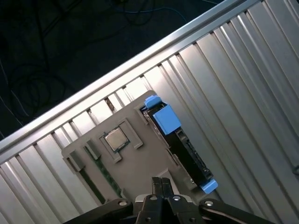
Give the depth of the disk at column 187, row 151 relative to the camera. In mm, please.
199 millimetres
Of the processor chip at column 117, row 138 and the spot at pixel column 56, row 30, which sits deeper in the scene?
The spot at pixel column 56, row 30
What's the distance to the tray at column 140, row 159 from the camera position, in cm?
34.5 centimetres
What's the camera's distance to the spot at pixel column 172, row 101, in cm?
35.2 centimetres
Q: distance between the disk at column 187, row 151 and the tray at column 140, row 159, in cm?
16.2 centimetres
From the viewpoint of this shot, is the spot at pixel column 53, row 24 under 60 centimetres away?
Nope
